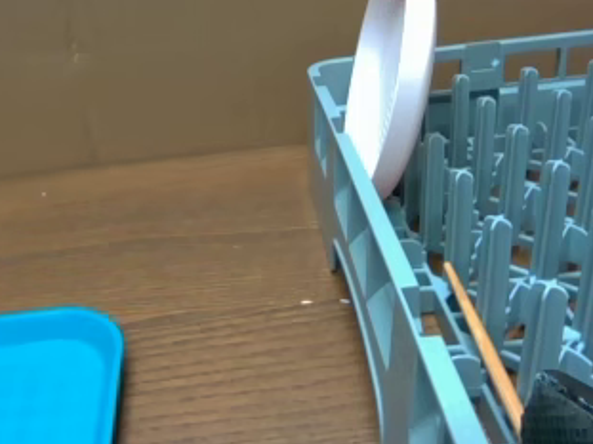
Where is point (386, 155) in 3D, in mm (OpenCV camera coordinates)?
(53, -41, 380)

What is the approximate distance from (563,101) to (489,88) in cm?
7.7

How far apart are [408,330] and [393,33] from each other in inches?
11.76

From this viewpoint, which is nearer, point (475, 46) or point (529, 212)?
point (529, 212)

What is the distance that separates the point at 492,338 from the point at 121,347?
206 mm

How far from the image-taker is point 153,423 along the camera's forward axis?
1.080ft

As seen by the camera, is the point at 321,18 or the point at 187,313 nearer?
the point at 187,313

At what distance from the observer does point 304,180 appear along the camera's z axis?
566 mm

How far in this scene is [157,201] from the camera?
553mm

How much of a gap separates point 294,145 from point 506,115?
0.679 feet

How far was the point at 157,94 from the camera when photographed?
59.4 centimetres

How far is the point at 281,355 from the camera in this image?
14.61 inches

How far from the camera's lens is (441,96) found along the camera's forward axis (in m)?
0.535

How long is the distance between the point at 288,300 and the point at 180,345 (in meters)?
0.079

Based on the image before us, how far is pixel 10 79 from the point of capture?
56.9cm

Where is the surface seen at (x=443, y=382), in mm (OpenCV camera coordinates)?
(46, 50, 207)

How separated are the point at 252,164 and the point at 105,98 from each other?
0.160 m

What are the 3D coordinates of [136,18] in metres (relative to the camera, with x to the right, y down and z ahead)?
(-0.150, -0.191, 0.555)

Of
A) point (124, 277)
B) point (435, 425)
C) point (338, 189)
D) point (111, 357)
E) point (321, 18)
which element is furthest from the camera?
point (321, 18)

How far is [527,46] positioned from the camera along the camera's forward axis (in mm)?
529

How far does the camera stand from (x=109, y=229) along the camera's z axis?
0.514 meters

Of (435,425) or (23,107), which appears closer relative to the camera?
(435,425)

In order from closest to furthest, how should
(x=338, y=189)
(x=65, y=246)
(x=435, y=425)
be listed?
(x=435, y=425), (x=338, y=189), (x=65, y=246)
